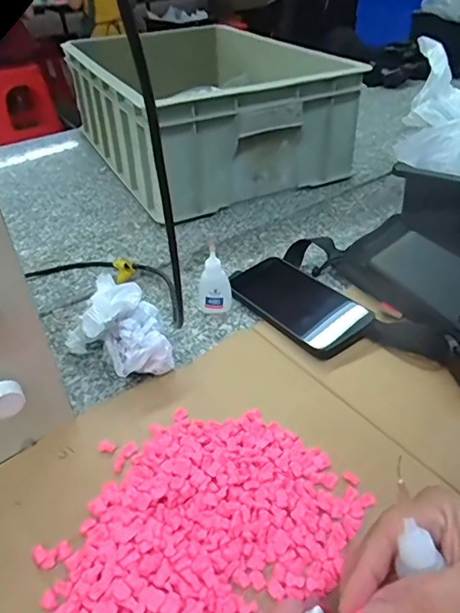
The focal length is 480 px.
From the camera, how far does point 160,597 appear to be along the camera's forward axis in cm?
28.1

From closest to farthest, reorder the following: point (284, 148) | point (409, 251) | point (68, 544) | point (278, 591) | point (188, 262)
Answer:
point (278, 591) < point (68, 544) < point (409, 251) < point (188, 262) < point (284, 148)

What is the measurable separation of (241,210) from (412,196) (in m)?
0.24

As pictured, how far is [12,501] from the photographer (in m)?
0.36

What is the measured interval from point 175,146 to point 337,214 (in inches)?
9.92

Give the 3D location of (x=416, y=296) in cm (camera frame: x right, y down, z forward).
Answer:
(19.8, -1.1, 51.3)

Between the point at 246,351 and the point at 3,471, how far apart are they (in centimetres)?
23.7

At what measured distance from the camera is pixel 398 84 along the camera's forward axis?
1.29m

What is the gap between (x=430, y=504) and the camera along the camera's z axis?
248 mm

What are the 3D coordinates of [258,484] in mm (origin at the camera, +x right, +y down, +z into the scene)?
(20, 127, 344)

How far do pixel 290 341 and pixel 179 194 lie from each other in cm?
30.1

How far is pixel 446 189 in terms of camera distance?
0.57 metres

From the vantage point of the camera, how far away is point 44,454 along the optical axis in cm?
39.0

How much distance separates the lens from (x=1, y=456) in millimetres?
384

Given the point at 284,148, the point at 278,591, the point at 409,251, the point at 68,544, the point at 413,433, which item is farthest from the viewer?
the point at 284,148

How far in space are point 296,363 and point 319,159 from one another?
41.8cm

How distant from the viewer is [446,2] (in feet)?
4.76

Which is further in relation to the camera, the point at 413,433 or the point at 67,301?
the point at 67,301

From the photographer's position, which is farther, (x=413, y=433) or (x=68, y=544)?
(x=413, y=433)

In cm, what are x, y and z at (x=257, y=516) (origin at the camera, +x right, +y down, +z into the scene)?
(1.8, 14.2, 32.7)

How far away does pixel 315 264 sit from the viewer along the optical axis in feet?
2.00

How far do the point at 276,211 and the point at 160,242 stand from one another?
0.18 metres
